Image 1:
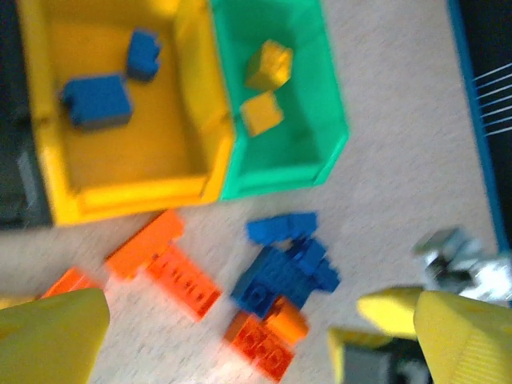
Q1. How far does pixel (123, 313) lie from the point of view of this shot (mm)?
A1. 249 mm

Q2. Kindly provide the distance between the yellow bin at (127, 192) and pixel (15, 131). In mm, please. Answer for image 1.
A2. 74 mm

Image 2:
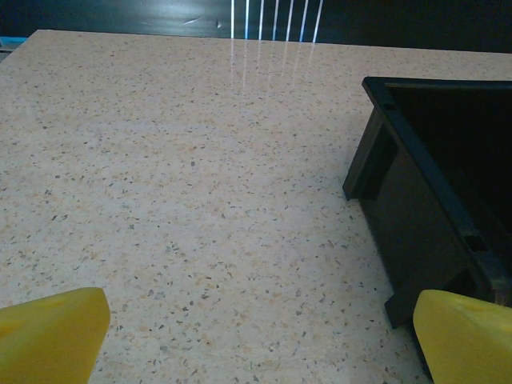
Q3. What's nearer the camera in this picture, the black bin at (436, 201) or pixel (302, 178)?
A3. the black bin at (436, 201)

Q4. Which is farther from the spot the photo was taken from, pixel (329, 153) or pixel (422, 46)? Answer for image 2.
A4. pixel (422, 46)

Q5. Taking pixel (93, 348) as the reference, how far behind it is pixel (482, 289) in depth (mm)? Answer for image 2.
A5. 20 mm

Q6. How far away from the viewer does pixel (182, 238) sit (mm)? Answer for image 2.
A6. 200 mm

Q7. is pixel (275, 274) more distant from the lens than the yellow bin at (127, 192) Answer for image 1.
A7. yes

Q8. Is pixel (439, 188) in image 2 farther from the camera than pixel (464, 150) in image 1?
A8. no

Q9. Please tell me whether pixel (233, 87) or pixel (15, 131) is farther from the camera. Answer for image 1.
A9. pixel (233, 87)

